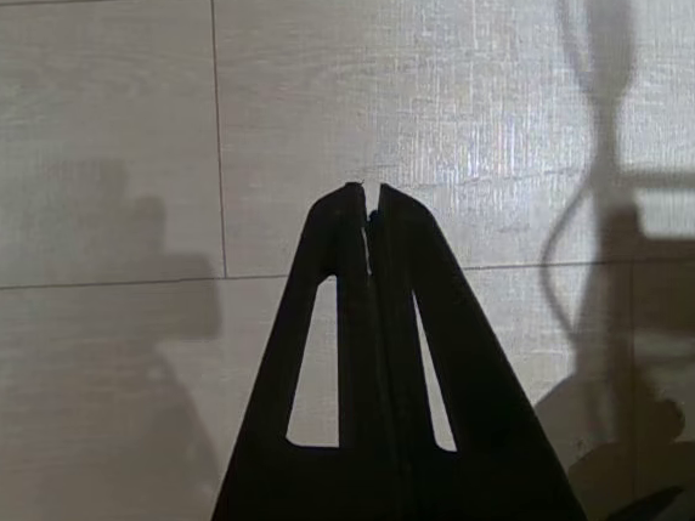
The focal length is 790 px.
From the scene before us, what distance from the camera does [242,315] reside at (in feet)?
1.83

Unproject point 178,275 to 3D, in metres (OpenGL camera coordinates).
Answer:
(-0.120, -0.010, -0.554)

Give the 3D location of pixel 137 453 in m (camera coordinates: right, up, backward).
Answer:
(-0.152, -0.139, -0.566)

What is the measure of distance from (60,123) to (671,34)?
425 mm

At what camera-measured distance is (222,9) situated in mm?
536

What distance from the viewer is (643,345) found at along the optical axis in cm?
57.3

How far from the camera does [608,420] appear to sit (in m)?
0.58

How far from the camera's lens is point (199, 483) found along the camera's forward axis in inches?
22.42

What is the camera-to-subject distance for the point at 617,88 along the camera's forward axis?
1.813 ft

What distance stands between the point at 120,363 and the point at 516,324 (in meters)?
0.28

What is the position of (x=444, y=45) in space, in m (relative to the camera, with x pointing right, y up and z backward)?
(0.065, 0.148, -0.545)

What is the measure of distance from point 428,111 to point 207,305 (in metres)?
0.21

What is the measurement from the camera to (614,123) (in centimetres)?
55.5

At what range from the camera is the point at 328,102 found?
1.791ft

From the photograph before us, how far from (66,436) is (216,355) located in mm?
126

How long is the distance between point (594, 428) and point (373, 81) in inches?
11.46

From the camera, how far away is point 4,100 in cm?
53.6

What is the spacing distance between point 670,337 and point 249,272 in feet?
0.98
